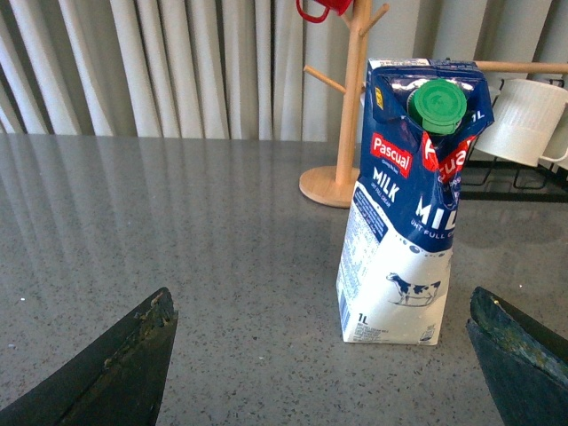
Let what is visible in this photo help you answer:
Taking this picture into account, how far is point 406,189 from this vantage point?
0.700ft

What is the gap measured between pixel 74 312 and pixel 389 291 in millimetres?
257

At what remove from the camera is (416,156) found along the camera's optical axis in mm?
198

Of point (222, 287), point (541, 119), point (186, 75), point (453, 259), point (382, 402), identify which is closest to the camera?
point (382, 402)

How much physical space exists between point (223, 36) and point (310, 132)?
24.0cm

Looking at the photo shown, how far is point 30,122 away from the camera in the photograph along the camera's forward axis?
71.8cm

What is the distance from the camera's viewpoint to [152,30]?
0.616m

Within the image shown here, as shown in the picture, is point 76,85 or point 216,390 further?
point 76,85

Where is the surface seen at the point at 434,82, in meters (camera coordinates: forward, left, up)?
(0.203, -0.087, 0.079)

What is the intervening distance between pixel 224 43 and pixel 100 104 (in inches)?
10.85

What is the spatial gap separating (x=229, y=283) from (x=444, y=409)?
0.200 meters

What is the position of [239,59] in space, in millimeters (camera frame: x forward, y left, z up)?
(642, 81, 290)

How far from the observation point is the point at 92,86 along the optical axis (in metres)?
0.674

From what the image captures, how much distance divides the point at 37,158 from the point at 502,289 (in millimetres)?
724

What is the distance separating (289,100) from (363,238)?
48.4 centimetres

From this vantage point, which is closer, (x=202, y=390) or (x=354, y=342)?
(x=202, y=390)

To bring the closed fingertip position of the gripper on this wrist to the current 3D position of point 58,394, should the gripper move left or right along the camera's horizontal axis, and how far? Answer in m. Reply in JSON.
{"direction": "left", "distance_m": 0.049}

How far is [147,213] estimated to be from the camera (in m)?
0.452

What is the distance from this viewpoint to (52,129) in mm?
737

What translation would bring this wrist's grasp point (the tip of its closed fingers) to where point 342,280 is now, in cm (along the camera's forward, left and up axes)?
(21.2, -4.3, -3.4)

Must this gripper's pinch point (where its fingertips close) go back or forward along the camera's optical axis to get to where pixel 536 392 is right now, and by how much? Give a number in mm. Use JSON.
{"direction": "back", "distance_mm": 26}

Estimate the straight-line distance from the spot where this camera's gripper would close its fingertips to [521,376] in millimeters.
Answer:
52

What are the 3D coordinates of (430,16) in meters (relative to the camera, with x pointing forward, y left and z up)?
(0.625, -0.262, 0.360)

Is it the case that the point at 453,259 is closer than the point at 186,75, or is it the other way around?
the point at 453,259

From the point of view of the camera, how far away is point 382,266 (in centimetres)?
23.2

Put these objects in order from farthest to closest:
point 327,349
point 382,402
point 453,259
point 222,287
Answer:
point 453,259 > point 222,287 > point 327,349 > point 382,402

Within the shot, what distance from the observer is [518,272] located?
14.43 inches
